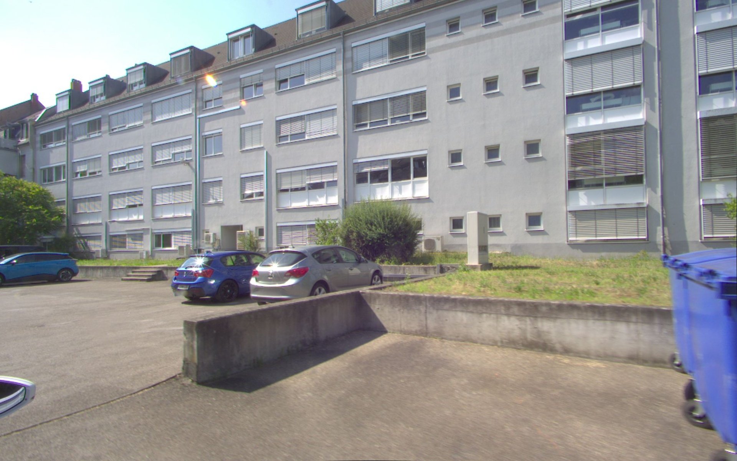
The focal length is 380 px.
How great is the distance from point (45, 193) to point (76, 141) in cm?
507

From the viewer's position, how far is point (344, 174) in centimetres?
2058

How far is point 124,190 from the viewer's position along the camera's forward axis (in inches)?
1150

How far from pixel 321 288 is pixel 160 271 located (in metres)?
13.6

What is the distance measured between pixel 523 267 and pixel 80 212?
35964mm

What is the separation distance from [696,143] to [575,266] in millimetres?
7573

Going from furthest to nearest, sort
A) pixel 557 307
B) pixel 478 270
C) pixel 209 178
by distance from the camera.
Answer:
pixel 209 178, pixel 478 270, pixel 557 307

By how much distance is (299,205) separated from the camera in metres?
22.1

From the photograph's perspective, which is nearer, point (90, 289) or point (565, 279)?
point (565, 279)

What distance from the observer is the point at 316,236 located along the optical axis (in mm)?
21484

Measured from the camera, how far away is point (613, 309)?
4572mm

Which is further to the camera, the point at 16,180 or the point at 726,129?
the point at 16,180

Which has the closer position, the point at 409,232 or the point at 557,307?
the point at 557,307

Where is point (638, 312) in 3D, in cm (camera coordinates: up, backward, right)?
(-84, -445, 318)

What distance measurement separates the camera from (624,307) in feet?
14.8

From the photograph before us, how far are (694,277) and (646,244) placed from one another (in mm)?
14391

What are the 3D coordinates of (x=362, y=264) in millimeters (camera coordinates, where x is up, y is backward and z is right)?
(-710, -10297, -184)

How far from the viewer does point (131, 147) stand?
29.0m

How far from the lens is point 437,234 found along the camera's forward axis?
18.2 metres

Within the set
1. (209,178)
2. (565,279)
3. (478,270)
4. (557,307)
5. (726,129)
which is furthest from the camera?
(209,178)

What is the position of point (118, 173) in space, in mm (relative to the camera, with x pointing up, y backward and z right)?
(4868, -29632, -19716)

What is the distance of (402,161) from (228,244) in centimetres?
1263

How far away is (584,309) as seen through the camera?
472 cm
